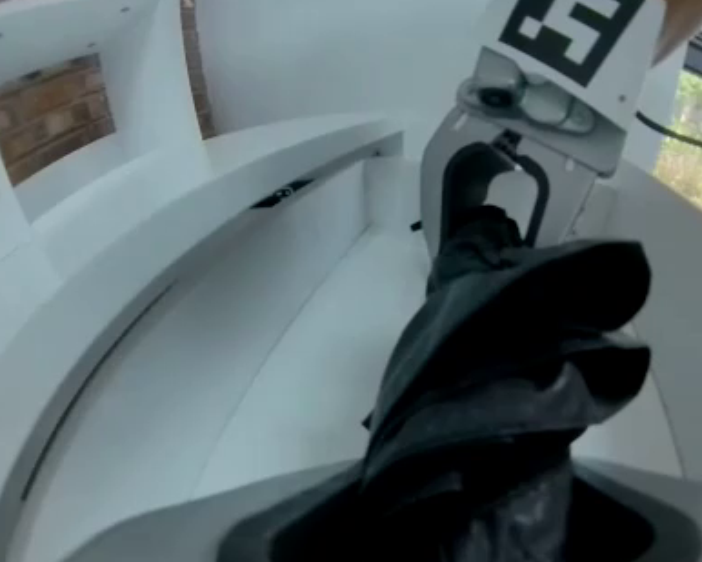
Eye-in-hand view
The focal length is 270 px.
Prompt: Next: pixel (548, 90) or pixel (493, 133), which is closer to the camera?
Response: pixel (548, 90)

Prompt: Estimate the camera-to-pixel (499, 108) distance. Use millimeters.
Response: around 127 mm

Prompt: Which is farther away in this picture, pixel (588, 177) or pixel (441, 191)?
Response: pixel (441, 191)

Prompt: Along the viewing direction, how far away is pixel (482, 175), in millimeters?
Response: around 184 mm

